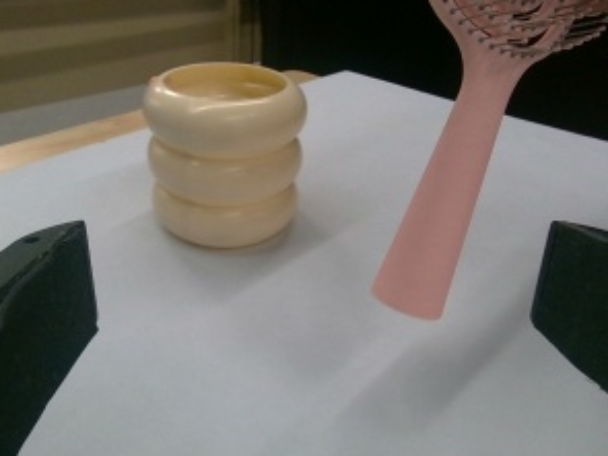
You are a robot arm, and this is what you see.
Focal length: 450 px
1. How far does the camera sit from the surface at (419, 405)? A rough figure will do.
Approximately 22 centimeters
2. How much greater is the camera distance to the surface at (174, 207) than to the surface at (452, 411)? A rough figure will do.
Approximately 7 centimeters
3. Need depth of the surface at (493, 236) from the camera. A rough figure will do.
Approximately 35 centimeters
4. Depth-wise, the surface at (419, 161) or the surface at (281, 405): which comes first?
The surface at (281, 405)
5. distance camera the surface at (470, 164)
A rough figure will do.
Approximately 19 centimeters
